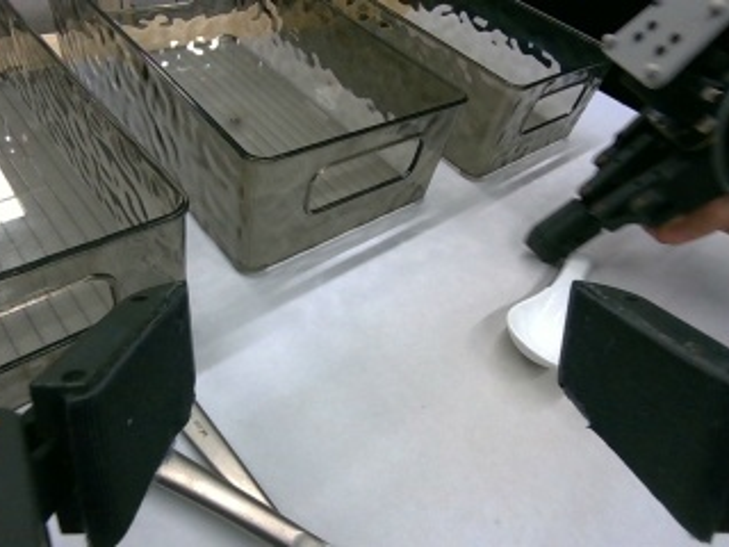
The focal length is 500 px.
1. The spoon at 545,327 — depth? (in centimetres)
27.8 cm.
2. Give me the range from the camera to the spot at pixel 295,144. (in centimetres)
35.3 cm.
3. Would the spot at pixel 392,406 be farther from the viewpoint than the spot at pixel 424,258? Reply YES or NO.
NO.
4. Camera distance of the spot at pixel 627,242? (in centimetres)
36.8 cm.
5. Give me the range from the camera to the spot at pixel 185,142. (in centimetres)
25.1 cm.
6. What's the distance to the spot at pixel 3,183 from the camera position? (in centimetres)
26.5 cm.
7. How far does the camera sit from the spot at pixel 249,194? (in centimetres)
22.5 cm.
